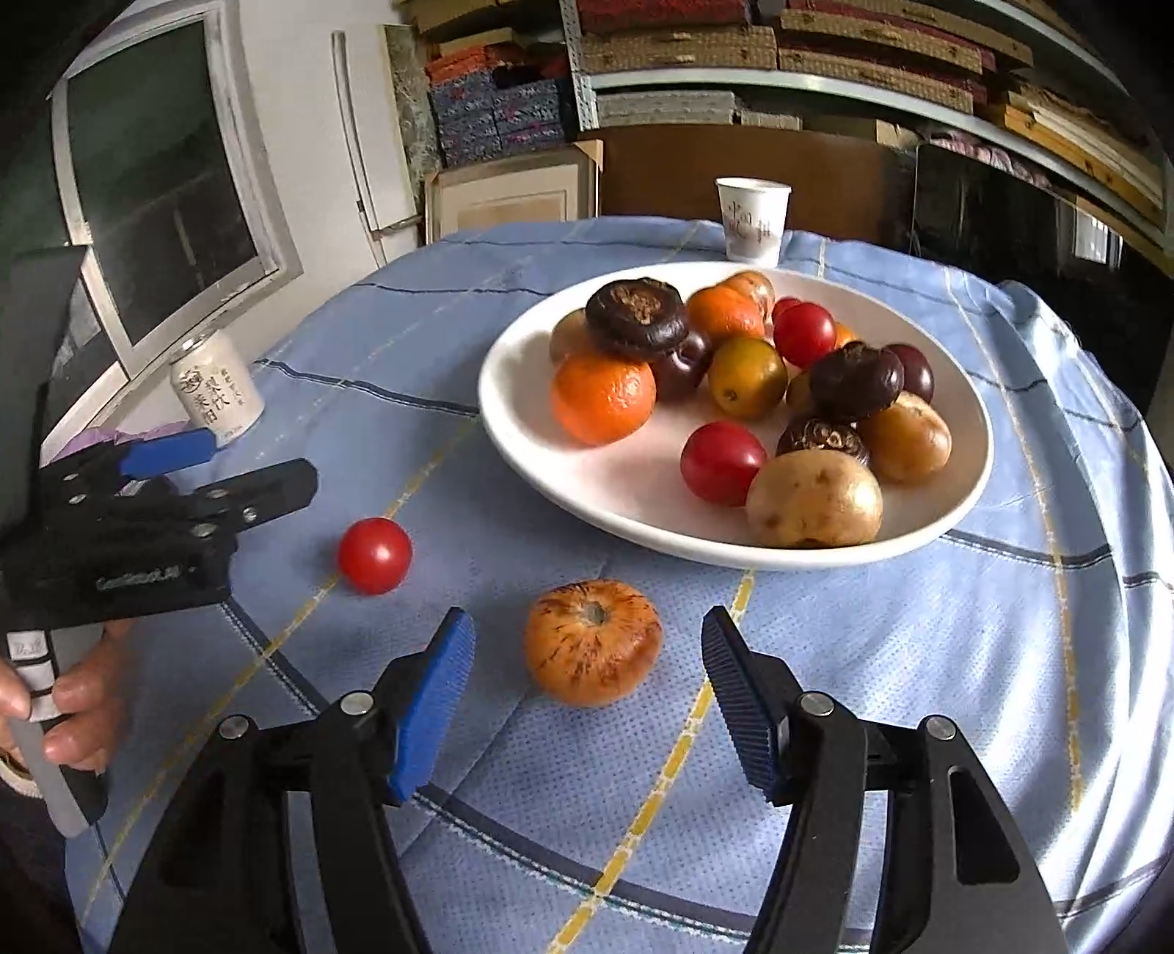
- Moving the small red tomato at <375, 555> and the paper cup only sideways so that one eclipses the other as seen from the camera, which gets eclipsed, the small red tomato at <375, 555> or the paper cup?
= the paper cup
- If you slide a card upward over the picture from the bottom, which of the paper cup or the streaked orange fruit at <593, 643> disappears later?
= the paper cup
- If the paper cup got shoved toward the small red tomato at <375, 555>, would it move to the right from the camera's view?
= no
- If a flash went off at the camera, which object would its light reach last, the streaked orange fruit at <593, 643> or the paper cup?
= the paper cup
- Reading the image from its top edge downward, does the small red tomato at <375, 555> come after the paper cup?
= yes
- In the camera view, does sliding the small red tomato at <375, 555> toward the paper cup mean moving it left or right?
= right
